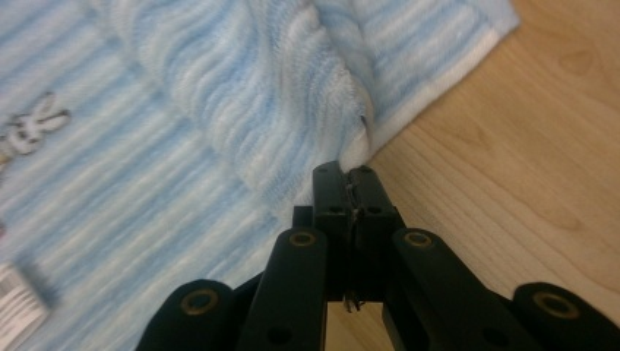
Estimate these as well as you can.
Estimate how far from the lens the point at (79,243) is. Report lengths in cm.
Roughly 13.0 cm.
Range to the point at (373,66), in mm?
Roughly 143 mm.
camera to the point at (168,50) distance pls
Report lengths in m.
Roughly 0.145 m.
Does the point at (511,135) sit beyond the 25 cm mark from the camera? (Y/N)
N.
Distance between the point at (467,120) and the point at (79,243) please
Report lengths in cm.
Roughly 17.1 cm.
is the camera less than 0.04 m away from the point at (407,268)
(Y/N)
N.
